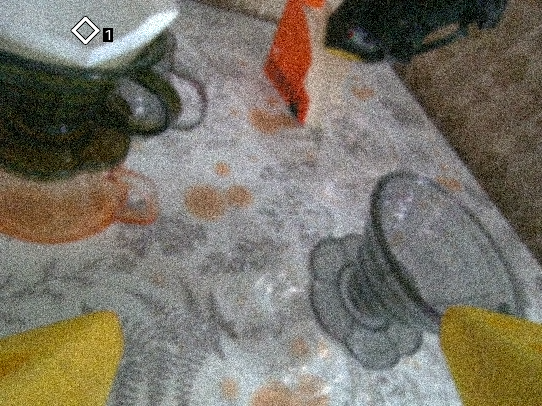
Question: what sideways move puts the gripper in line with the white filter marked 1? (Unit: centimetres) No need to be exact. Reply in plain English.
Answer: Roughly 11 cm to the left for the white filter marked 1.

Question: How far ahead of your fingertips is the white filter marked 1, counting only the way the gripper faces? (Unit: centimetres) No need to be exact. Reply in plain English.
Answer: About 13 cm.

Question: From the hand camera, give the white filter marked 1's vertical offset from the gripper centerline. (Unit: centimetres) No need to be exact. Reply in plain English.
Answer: That's 8 cm up, gripper frame.

